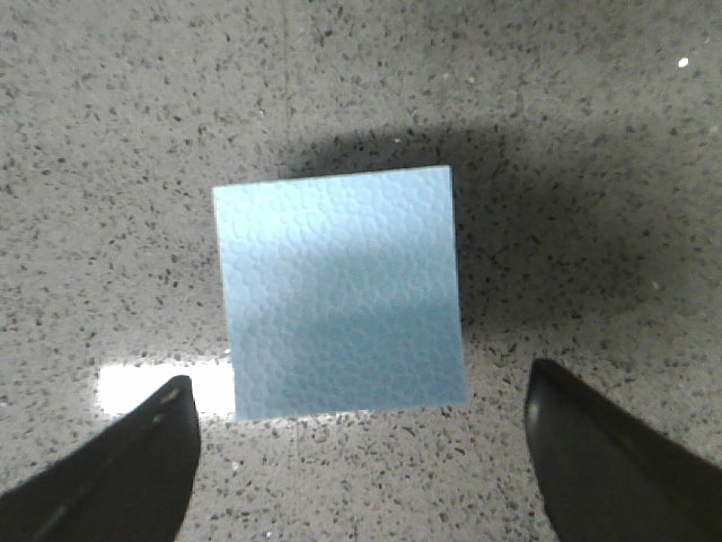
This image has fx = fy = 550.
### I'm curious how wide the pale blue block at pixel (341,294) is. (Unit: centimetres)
About 6.0 centimeters.

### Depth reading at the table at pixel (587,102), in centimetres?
About 19.4 centimeters.

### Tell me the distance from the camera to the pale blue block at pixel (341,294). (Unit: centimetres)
About 14.2 centimeters.

